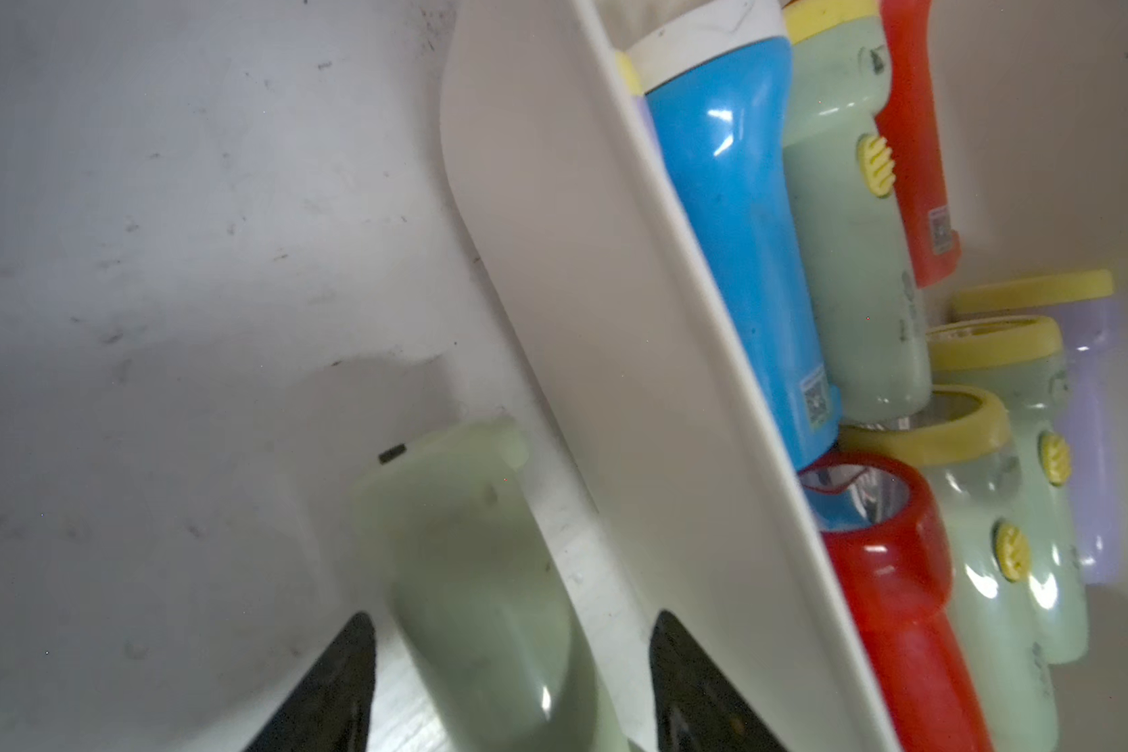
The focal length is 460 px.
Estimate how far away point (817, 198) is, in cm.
13.6
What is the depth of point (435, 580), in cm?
8.5
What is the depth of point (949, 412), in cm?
15.1
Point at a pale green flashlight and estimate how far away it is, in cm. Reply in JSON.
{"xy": [480, 608], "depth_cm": 8.8}
